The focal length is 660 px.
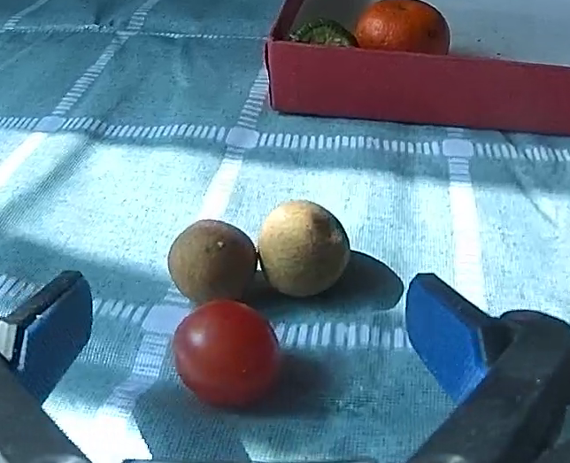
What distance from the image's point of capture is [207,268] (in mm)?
186

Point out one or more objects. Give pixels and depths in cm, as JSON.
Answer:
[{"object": "desk", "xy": [3, 127], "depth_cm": 28.4}, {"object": "dark green fruit", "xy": [323, 32], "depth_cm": 27.5}, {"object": "red cherry tomato", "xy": [226, 353], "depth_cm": 15.6}, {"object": "red tray", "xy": [569, 101], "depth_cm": 25.1}]

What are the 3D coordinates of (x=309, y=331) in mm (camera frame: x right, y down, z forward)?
(7, 29, 187)

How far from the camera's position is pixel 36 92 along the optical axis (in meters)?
0.31

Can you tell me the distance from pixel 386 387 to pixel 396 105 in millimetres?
140

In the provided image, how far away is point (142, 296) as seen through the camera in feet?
0.66

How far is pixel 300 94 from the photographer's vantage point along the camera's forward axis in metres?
0.28

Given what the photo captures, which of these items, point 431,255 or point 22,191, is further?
point 22,191

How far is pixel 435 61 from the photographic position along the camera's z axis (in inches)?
9.91

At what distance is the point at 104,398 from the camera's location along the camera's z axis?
167 mm

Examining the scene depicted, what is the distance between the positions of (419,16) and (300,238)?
0.15 m

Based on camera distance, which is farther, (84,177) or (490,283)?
(84,177)

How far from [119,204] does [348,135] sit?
0.10m

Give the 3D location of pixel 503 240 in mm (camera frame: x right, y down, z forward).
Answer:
(74, 5, 217)

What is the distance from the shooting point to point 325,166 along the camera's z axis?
256 mm

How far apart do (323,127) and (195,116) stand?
0.06 m

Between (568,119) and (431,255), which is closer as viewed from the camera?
(431,255)

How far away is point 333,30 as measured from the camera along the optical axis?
0.900 feet
